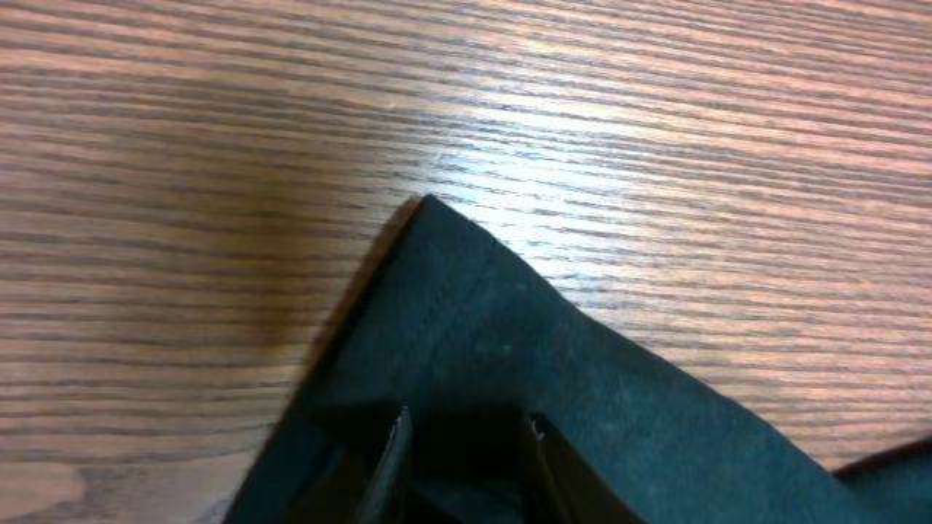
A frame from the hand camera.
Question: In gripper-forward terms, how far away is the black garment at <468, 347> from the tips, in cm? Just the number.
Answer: 2.3

